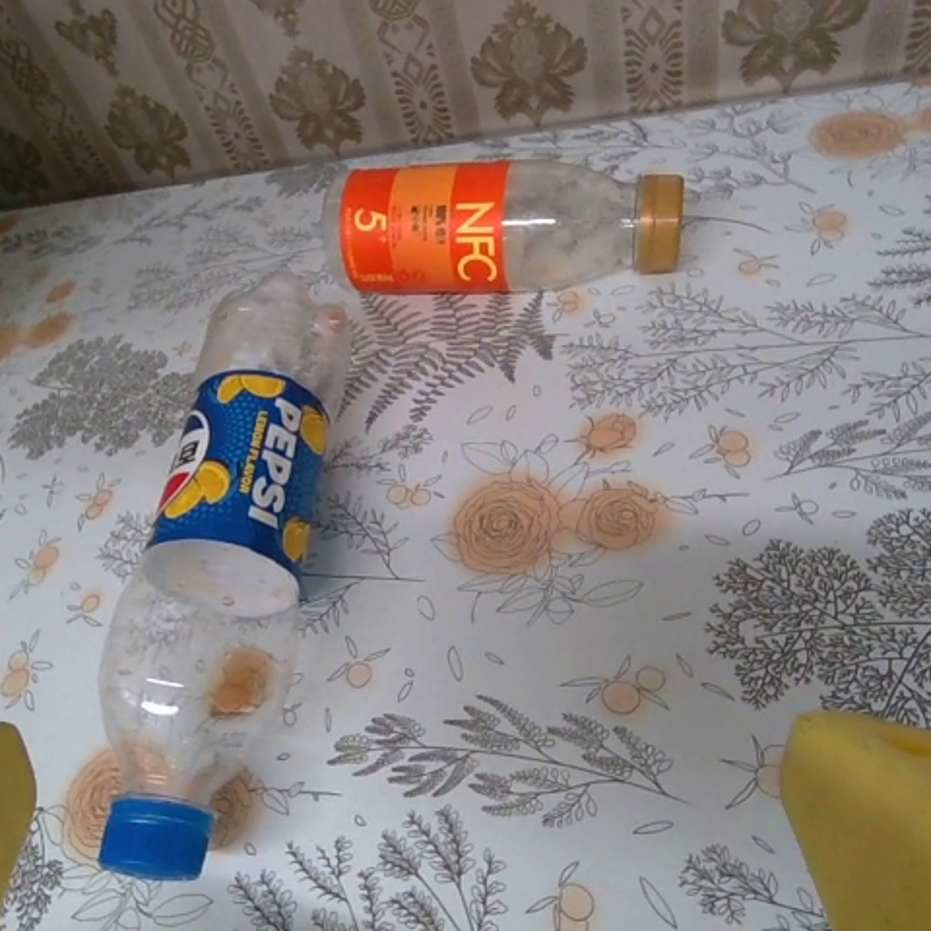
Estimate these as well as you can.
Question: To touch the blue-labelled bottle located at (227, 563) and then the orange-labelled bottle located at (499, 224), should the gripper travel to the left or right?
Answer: Right.

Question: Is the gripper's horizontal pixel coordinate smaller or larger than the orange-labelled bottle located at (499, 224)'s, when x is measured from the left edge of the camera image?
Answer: Smaller.

